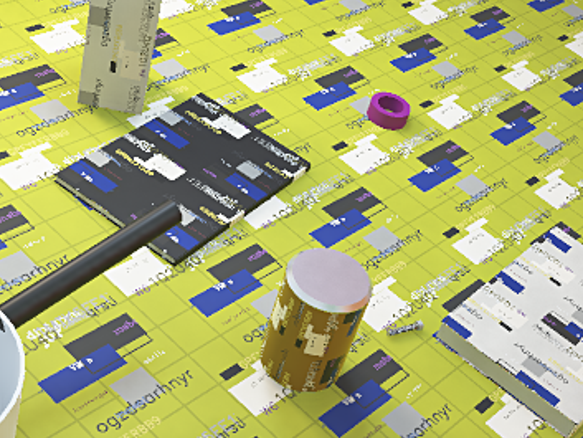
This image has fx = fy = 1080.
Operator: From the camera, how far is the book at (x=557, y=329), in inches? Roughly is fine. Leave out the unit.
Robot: 41
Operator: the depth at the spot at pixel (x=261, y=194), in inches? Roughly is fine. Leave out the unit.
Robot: 43
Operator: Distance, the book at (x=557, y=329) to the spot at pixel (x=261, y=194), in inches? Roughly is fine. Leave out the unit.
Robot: 13
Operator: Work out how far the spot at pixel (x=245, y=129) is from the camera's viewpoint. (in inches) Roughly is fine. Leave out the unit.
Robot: 46
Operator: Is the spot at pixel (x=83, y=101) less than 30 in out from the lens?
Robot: no
